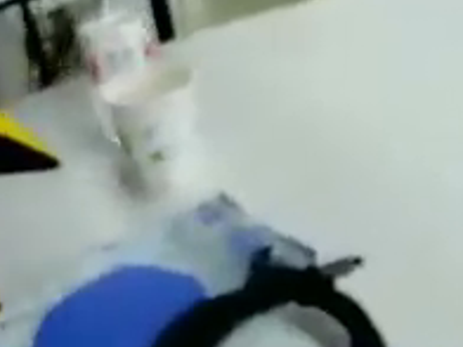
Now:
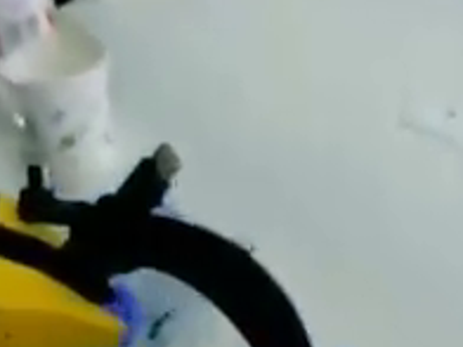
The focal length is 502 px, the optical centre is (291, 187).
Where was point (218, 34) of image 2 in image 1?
[308, 66]
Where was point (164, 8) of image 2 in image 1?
[259, 43]
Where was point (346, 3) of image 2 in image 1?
[432, 35]
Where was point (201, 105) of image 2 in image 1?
[288, 129]
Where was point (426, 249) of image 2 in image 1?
out of view
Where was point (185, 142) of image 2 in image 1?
[269, 162]
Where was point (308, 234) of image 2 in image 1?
[375, 244]
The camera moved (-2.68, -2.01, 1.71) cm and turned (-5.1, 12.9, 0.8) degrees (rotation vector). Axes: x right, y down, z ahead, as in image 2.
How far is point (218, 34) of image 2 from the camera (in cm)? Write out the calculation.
Match in image 1: (308, 66)
Lens distortion: too large to triangulate
Depth ≈ 49.2 cm
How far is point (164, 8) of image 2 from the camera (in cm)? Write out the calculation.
Match in image 1: (259, 43)
Lens distortion: too large to triangulate
Depth ≈ 55.2 cm
